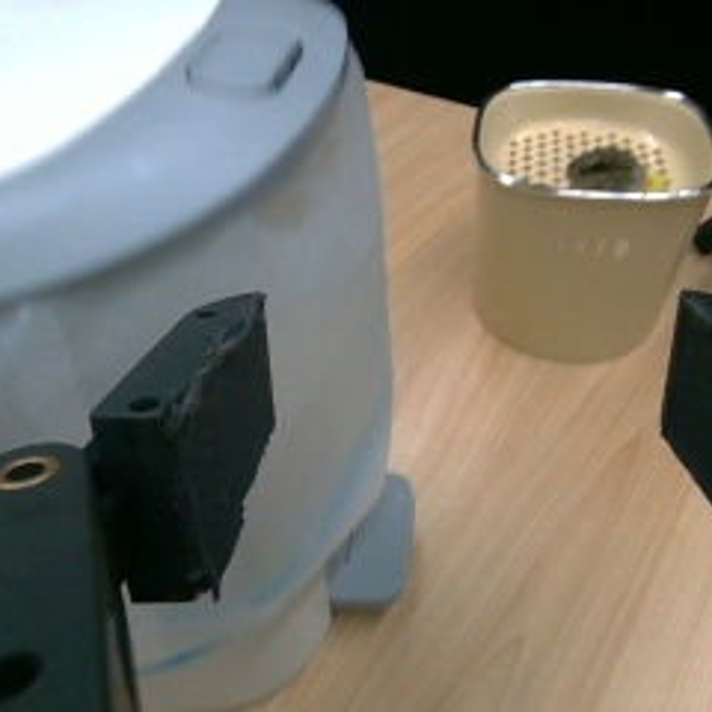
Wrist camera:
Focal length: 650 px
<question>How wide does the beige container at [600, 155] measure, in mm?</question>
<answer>123 mm</answer>
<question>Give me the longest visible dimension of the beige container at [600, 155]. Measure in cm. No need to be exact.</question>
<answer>19 cm</answer>
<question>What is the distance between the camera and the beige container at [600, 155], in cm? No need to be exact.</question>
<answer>39 cm</answer>
